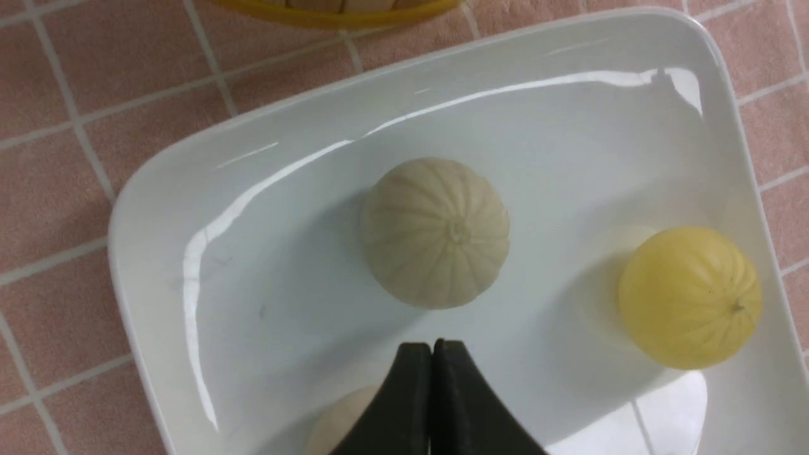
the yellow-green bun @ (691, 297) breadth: 0.051 meters
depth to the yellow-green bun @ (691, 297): 0.202 meters
